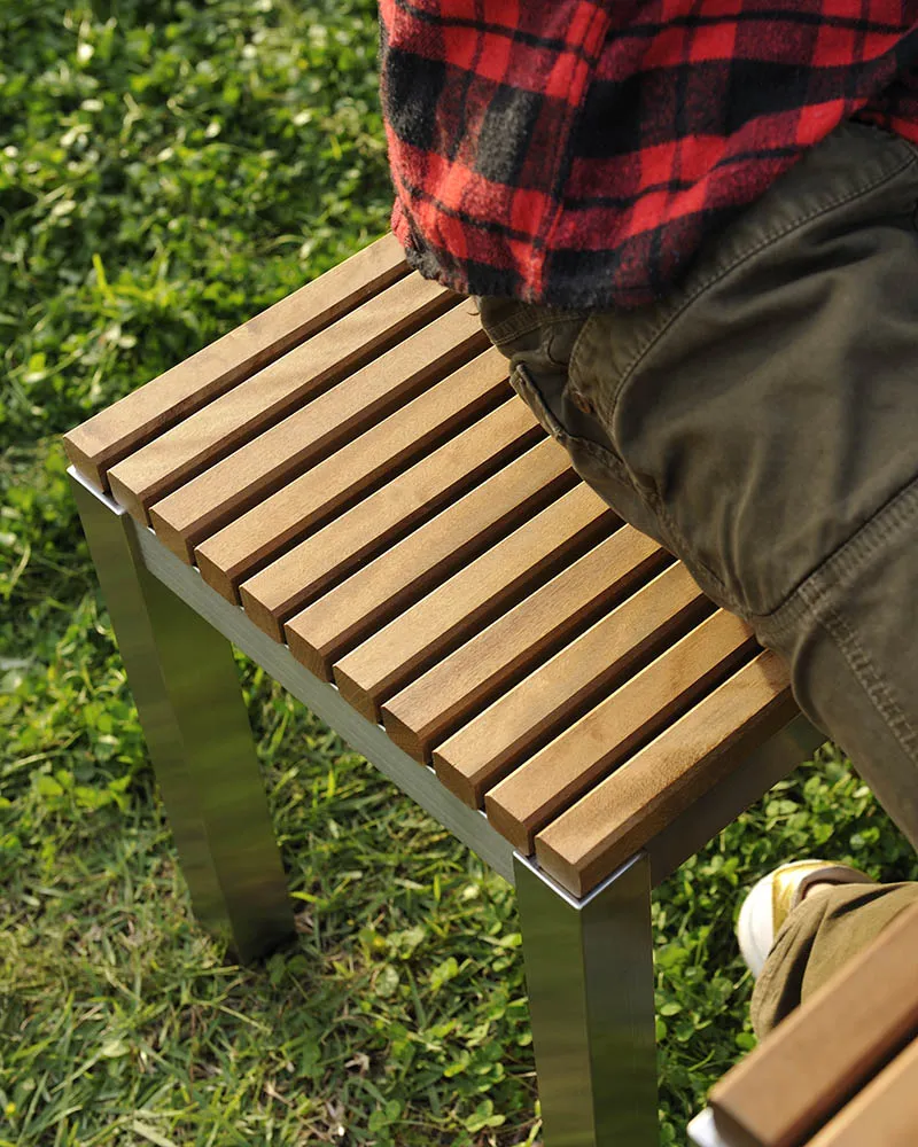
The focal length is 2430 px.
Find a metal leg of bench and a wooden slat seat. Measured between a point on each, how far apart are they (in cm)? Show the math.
Metal leg of bench: at (195, 740), depth ≈ 154.0 cm
Wooden slat seat: at (444, 564), depth ≈ 133.5 cm
Difference in the image plane ≈ 19.4 cm
Depth difference = 154.0 − 133.5 = 20.5 cm
Straight-line distance = √(difference in the image plane² + depth difference²) = √(19.4² + 20.5²) = 28.2 cm
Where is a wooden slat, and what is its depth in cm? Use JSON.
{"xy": [274, 391], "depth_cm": 142.7}
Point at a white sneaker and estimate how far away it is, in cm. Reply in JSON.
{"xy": [783, 903], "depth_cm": 156.5}
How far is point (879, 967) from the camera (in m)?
1.058
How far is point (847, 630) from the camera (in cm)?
119.0
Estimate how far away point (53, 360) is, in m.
2.077
